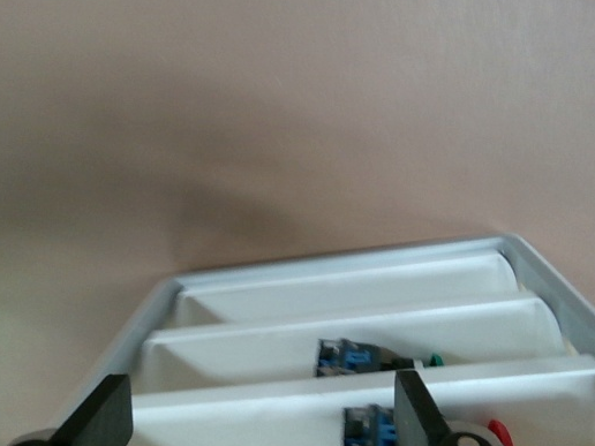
What's the depth to the stacked drawers at (x=358, y=330)? Give it in inches. No need to be exact. Tell me briefly.
=> Relative to the camera, the stacked drawers at (x=358, y=330) sits at a depth of 11 inches.
Is the point at (x=100, y=333) less than 11 inches from the camera? True or false?
=> False.
From where the camera is, is the point at (x=496, y=397) the more distant one compared to the point at (x=89, y=391)? True or false?
=> False.
Looking from the camera, how much further away is the point at (x=10, y=400) than the point at (x=360, y=310)? Give it in inches. No need to be exact. Tell me briefly.
=> The extra depth of the point at (x=10, y=400) over the point at (x=360, y=310) is 7 inches.
